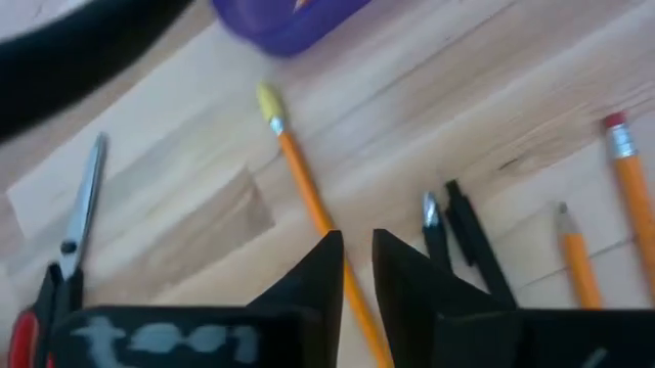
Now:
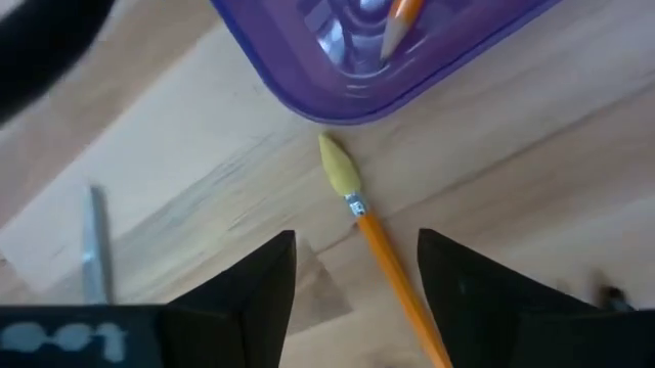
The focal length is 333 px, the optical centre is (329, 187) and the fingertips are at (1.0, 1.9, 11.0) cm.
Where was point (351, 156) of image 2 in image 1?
[280, 99]
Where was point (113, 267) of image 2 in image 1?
[98, 205]
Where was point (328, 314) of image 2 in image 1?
[257, 230]
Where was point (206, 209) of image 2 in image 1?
[182, 146]
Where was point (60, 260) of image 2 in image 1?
[58, 203]
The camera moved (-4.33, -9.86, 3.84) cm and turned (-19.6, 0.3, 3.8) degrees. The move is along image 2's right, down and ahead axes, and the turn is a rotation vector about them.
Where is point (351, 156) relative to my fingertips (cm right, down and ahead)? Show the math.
In image 1: (280, 99)
Lens distortion: small
With the camera's turn undone = (280, 99) rotated by (19.6, -0.3, -3.8) degrees = (259, -37)
Parallax in y = -37 - 156 = -193 px
Pixels from centre = -37 - 187 = -224 px
Depth = (focal length × move down - pixels from centre × move ahead) / parallax = (333 × (-9.86) - (-224) × 3.84) / (-193) = (-3283.38 - (-860.16)) / (-193) = -2423.22 / (-193) = 12.6 cm
Right of the camera = (x - centre x) × depth / focal length = (351 - 329) × 12.6 / 333 = 0.8 cm
Down from the camera = (y - centre y) × depth / focal length = (156 - 187) × 12.6 / 333 = -1.2 cm
From the fingertips = (right, down, depth) - fingertips = (0.8, -1.2, 12.6) - (1.0, 1.9, 11.0) = (-0.2, -3.1, 1.6) cm
Between the fingers? no
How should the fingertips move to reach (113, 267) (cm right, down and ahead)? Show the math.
In image 1: (98, 205)
Lens distortion: small
With the camera's turn undone = (98, 205) rotated by (19.6, -0.3, -3.8) degrees = (86, 105)
Parallax in y = 105 - 267 = -162 px
Pixels from centre = 105 - 187 = -82 px
Depth = (focal length × move down - pixels from centre × move ahead) / parallax = (333 × (-9.86) - (-82) × 3.84) / (-162) = (-3283.38 - (-314.88)) / (-162) = -2968.5 / (-162) = 18.3 cm
Right of the camera ≈ -12.1 cm
Down from the camera ≈ 4.4 cm
From the fingertips = (right, down, depth) - fingertips = (-12.1, 4.4, 18.3) - (1.0, 1.9, 11.0) = (-13.1, 2.5, 7.3) cm
Between the fingers? no
